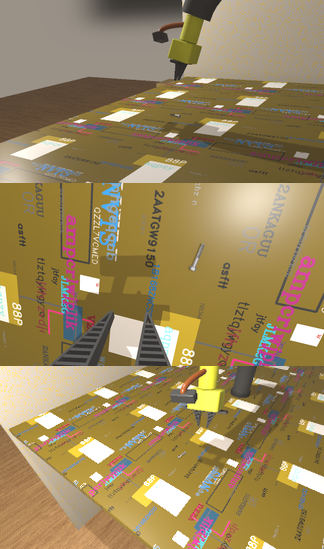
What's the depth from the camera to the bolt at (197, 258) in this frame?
Estimated at 19.8 cm.
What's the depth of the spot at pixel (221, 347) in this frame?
Estimated at 22.8 cm.
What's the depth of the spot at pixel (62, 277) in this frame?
Estimated at 24.8 cm.
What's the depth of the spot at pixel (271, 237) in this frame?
Estimated at 18.4 cm.
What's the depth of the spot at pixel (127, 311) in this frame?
Estimated at 24.2 cm.
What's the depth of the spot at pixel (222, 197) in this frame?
Estimated at 18.3 cm.
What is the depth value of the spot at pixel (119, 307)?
About 24.3 cm.
